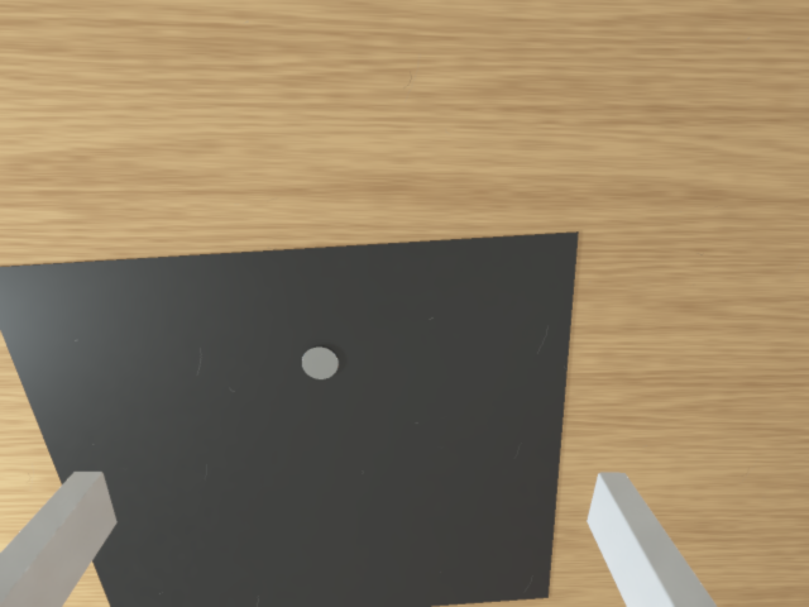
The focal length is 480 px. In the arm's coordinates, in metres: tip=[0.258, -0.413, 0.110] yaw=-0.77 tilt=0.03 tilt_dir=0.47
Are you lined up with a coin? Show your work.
Coin: pixel (320, 362)
Spot straight below the gripper: (371, 297)
Offset right in the picture: about -0.025 m
Offset up in the picture: about -0.034 m
Picture right, in the arm's axes = (cos(yaw), sin(yaw)) = (cos(-0.77), sin(-0.77)) = (0.718, -0.696)
Picture up, in the arm's axes = (-sin(yaw), cos(yaw)) = (0.696, 0.718)
Move = offset right * picture right + offset up * picture up = -0.025 * (0.718, -0.696) + (-0.034) * (0.696, 0.718) = (-0.042, -0.007) m
New position = tip + move = (0.258, -0.413) + (-0.042, -0.007) = (0.216, -0.420) m
Length of the move = sqrt((-0.042)^2 + (-0.007)^2) = 0.043 m
Lined up (within 0.02 m)? 0.043 >= 0.02, so no
